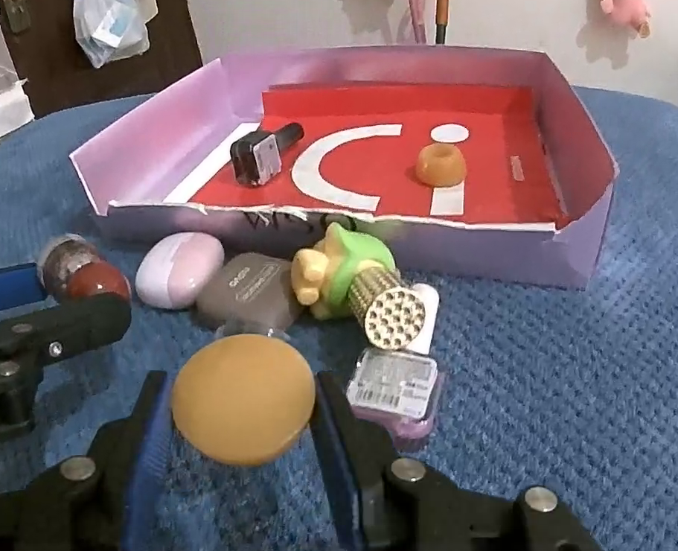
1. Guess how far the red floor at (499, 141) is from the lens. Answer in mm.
345
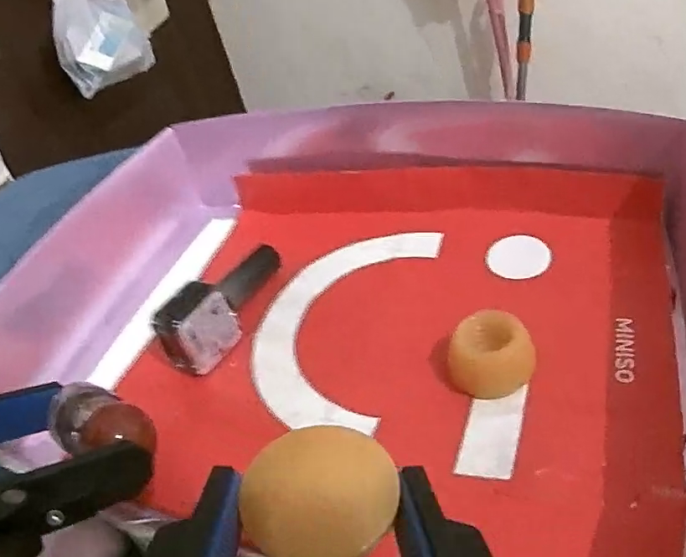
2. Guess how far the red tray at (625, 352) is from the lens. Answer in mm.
192
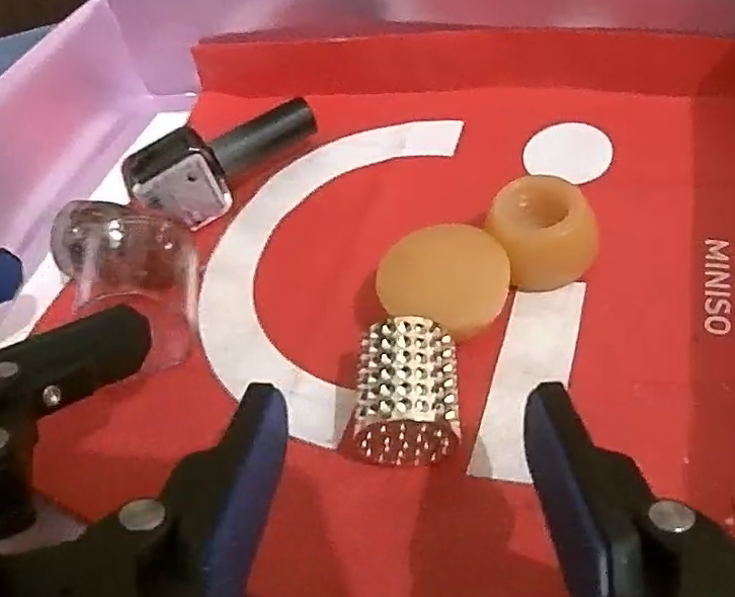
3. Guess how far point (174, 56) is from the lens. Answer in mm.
289
